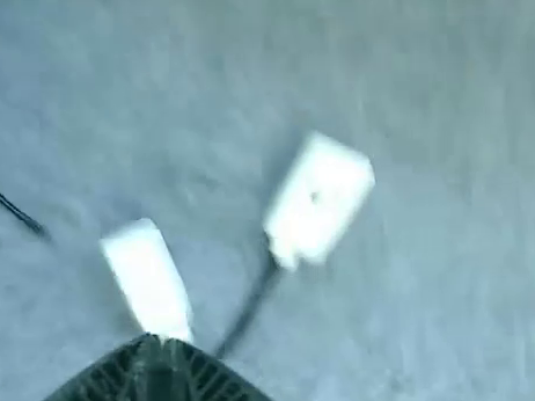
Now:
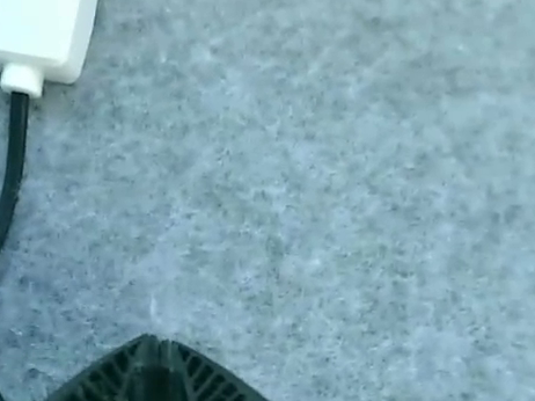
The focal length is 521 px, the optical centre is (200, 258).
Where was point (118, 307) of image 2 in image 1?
[294, 394]
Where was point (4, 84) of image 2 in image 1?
[271, 250]
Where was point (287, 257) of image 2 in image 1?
[400, 397]
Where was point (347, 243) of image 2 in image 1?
[439, 399]
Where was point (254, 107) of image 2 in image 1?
[414, 301]
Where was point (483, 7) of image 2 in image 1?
out of view
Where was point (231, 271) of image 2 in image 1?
[365, 395]
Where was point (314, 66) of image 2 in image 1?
[462, 285]
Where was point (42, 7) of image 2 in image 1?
[312, 226]
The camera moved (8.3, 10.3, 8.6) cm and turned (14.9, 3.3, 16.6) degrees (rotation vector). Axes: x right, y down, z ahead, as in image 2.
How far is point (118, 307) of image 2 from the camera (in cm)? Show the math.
Same point in image 1: (294, 394)
Lens distortion: small
With the camera's turn undone = (294, 394) rotated by (-14.9, -3.3, -16.6) degrees = (330, 515)
Parallax in x = 330 - 118 = 212 px
Pixels from centre = 330 - 200 = 130 px
Depth = (focal length * move right - pixels from centre * move ahead) / parallax = (521 * 8.3 - 130 * 8.6) / 212 = (4324.3 - 1118) / 212 = 3206.3 / 212 = 15.1 cm
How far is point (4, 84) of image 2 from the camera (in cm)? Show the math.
Same point in image 1: (271, 250)
Lens distortion: small
With the camera's turn undone = (271, 250) rotated by (-14.9, -3.3, -16.6) degrees = (257, 369)
Parallax in y = 369 - 84 = 285 px
Pixels from centre = 369 - 258 = 111 px
Depth = (focal length * move down - pixels from centre * move ahead) / parallax = (521 * 10.3 - 111 * 8.6) / 285 = (5366.3 - 954.6) / 285 = 4411.7 / 285 = 15.5 cm
